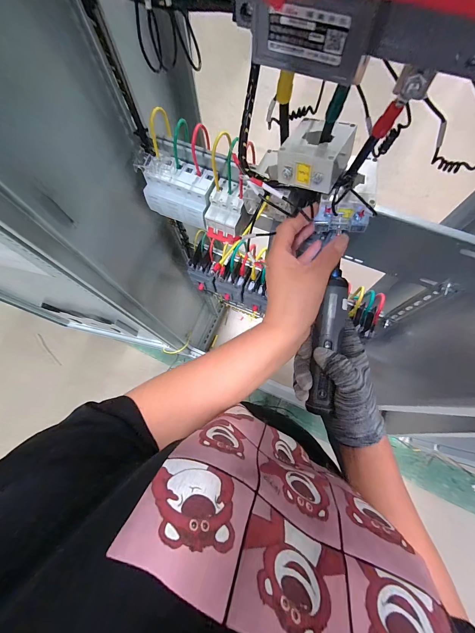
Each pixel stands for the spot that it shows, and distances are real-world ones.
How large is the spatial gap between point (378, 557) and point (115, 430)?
0.776ft

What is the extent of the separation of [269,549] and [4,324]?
5.388 ft

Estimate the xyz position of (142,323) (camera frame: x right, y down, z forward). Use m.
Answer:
(-0.250, 0.019, 0.722)

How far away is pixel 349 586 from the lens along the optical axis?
0.163 metres

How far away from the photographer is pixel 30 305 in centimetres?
92.9

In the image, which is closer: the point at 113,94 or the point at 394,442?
the point at 113,94

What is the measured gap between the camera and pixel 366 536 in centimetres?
20.0

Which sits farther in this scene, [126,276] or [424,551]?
[126,276]

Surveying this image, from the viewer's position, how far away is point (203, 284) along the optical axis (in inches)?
29.41

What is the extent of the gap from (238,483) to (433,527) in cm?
233.5

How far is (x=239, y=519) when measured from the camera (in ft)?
0.549

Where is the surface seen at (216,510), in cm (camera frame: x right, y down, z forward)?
(-1.3, 11.6, 16.3)

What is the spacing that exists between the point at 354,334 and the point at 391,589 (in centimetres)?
21.4

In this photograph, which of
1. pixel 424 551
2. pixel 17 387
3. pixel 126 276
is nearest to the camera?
pixel 424 551

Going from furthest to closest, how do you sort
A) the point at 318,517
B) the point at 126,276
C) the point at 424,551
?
the point at 126,276, the point at 424,551, the point at 318,517

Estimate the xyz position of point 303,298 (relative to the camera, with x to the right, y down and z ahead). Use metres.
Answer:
(0.068, -0.018, 0.281)

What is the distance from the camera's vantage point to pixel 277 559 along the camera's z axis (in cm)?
16.2

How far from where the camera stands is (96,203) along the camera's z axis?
0.464 meters

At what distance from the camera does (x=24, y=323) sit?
4.409 ft

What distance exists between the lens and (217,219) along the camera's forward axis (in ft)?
1.428

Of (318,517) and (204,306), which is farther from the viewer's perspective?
(204,306)

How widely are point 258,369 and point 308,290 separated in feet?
0.317

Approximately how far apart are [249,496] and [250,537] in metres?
0.022
